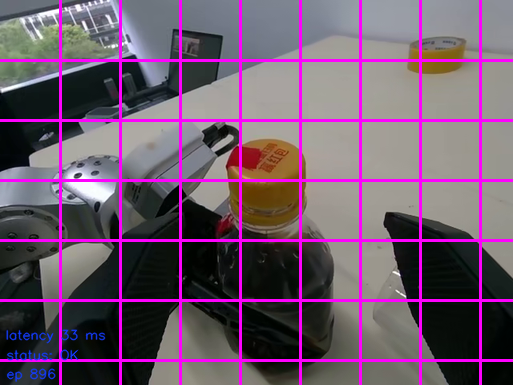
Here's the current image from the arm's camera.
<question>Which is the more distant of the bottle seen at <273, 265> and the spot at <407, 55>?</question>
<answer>spot at <407, 55></answer>
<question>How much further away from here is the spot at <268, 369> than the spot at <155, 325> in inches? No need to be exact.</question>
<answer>5</answer>
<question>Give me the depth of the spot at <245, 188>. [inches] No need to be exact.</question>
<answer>4</answer>
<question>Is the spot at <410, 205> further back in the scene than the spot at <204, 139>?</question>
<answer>yes</answer>
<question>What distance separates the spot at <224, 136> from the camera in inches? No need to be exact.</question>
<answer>8</answer>
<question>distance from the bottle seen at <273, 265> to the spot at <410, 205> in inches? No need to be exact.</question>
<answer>9</answer>
